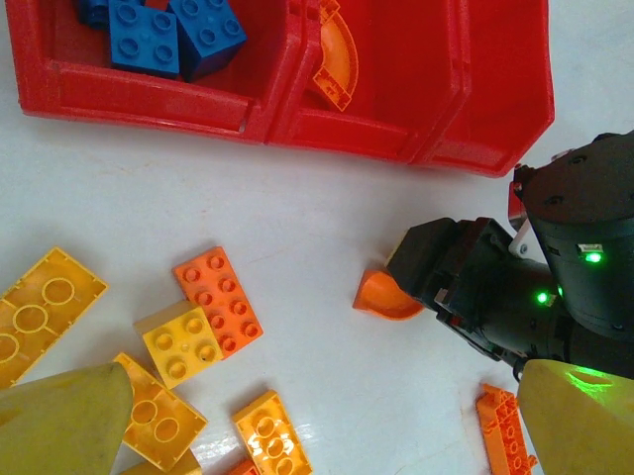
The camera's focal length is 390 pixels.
**How far does the arm still need to advance before the fingertips are even with the red tray located at (396,119), in centimeters? No need to be exact. Number only.**
24

**gripper to the red tray located at (396,119): go left or go right?**
right

